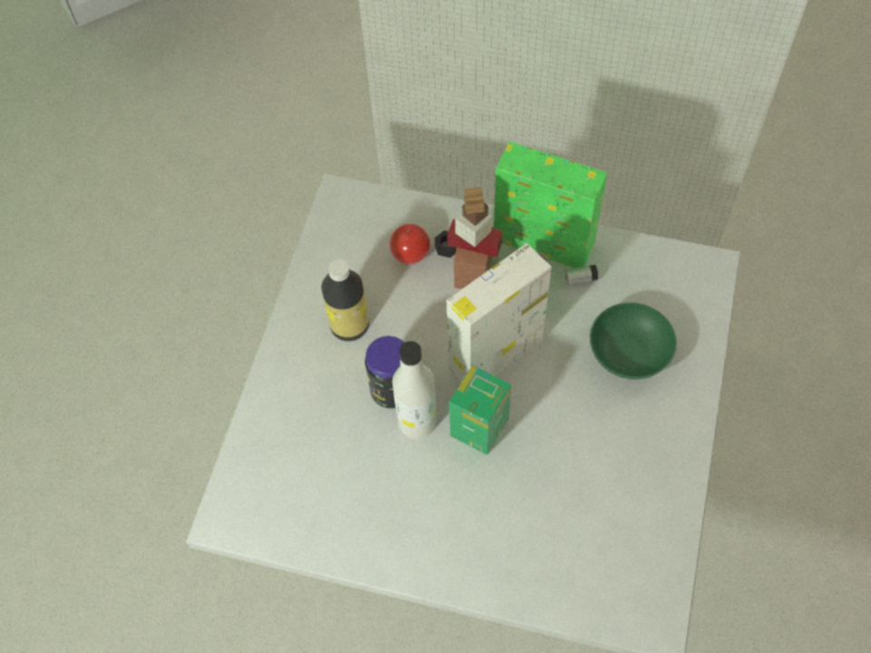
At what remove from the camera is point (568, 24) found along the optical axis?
1856 millimetres

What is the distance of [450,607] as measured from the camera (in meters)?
1.527

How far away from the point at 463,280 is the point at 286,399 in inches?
13.48

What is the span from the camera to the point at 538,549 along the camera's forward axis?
1.559 meters

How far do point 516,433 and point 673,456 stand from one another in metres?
0.238

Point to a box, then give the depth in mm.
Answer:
(548,204), 1671 mm

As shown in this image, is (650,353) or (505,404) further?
(650,353)

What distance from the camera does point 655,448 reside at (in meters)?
1.630

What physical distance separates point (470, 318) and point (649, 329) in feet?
1.202

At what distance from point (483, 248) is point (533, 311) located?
0.500 feet

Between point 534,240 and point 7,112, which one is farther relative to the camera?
point 7,112

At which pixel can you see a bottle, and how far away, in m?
(415, 393), 1.520 m

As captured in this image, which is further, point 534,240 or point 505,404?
point 534,240

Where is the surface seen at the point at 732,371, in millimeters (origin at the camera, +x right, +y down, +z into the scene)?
(702, 106, 2552)

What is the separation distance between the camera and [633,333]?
172.3 cm

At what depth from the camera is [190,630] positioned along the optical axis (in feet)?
7.508

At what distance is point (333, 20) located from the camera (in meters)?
3.142

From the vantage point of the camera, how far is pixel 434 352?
172.1 centimetres

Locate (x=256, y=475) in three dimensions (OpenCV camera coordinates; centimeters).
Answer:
(-27.0, 22.5, 162.6)
